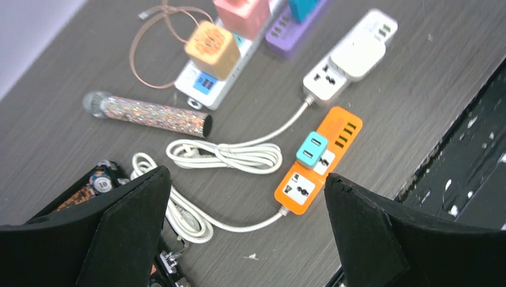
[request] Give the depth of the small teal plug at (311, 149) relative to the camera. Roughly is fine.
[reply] 32cm
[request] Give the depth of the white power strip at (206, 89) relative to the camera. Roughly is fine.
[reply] 41cm
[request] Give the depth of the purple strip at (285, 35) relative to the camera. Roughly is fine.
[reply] 40cm
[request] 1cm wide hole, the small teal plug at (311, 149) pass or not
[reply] no
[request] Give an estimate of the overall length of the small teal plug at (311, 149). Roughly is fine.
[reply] 4cm
